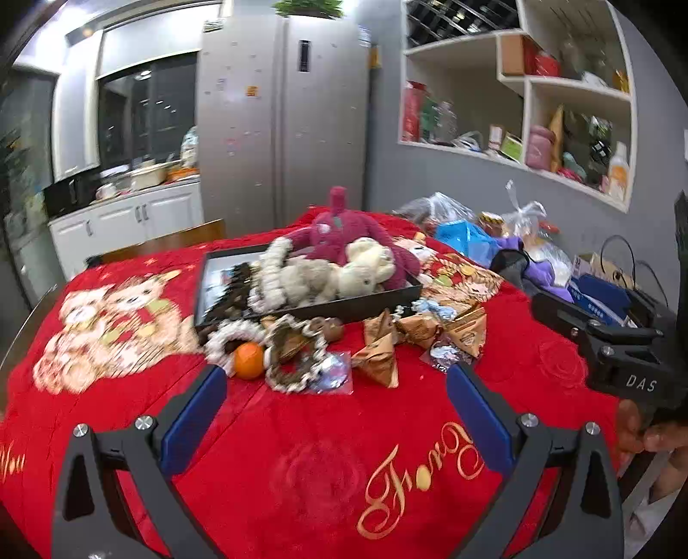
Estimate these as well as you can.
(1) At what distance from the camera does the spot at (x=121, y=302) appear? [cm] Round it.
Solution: It's roughly 35 cm from the lens.
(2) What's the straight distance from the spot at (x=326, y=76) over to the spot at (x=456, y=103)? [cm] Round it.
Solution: roughly 67 cm
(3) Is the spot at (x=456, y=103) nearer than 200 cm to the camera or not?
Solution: Yes.
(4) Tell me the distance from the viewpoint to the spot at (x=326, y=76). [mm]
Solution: It's roughly 1041 mm from the lens.
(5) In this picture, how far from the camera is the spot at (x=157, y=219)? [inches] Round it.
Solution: 56 in from the camera.
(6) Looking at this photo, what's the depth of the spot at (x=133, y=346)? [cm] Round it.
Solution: Somewhere near 28 cm.
